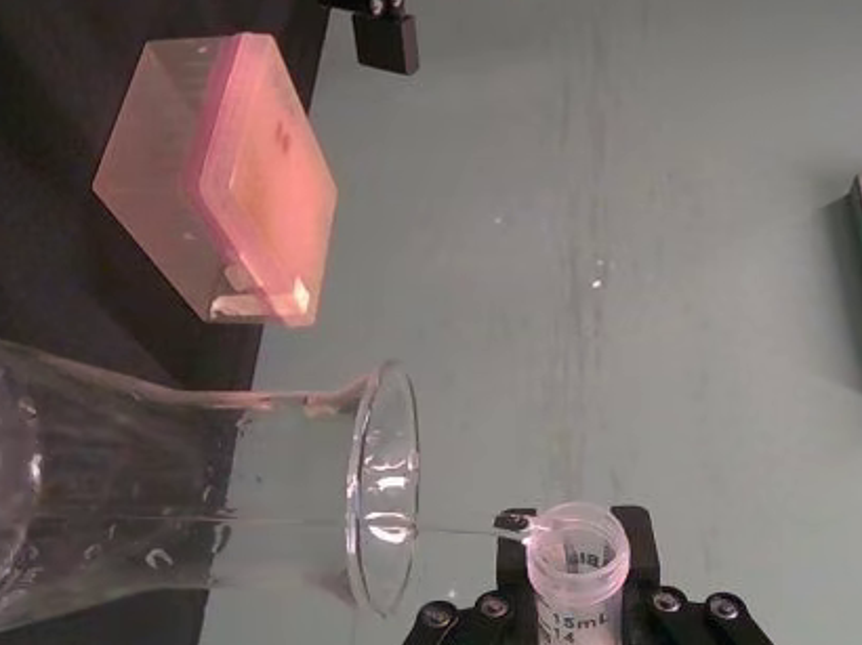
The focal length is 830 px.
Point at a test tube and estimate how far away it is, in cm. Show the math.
Position in the image: (575, 545)
Opposite edges: (537, 601), (621, 601)
Size in pixels = 621 - 537 = 84 px
Real size ~ 1.4 cm
Depth = focal length * real size / size in pixels = 830 * 1.4 / 84 = 13.8 cm
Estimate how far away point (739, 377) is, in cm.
81.9
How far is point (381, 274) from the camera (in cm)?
90.2
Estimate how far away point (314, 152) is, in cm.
40.6
